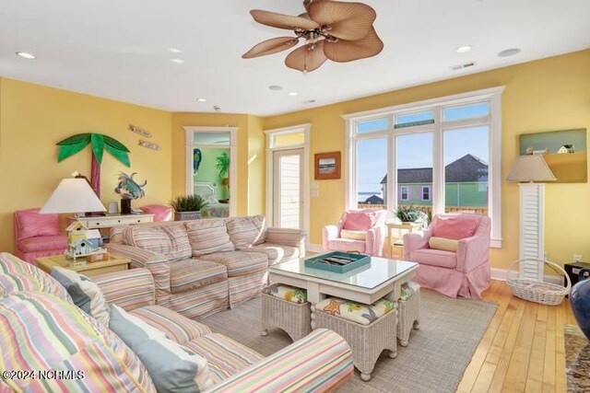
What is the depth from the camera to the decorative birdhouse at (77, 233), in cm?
231.6
